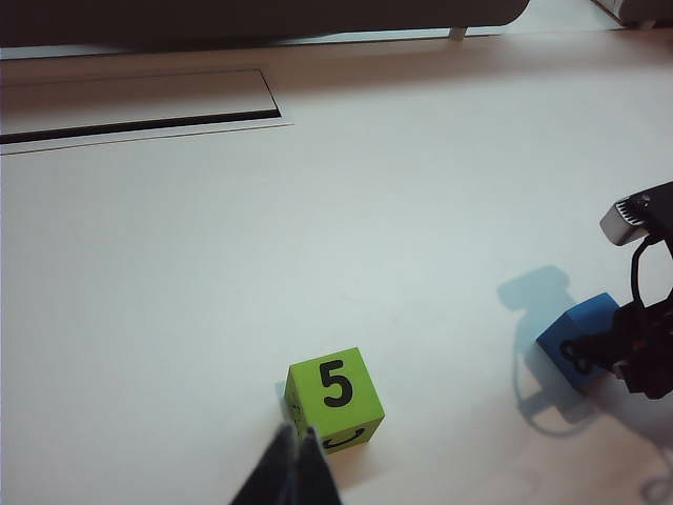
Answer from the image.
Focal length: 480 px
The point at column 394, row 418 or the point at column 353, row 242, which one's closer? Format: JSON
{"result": "point at column 394, row 418"}
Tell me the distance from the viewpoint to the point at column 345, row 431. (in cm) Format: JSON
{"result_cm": 30.4}
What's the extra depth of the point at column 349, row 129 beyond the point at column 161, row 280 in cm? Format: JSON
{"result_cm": 15.8}
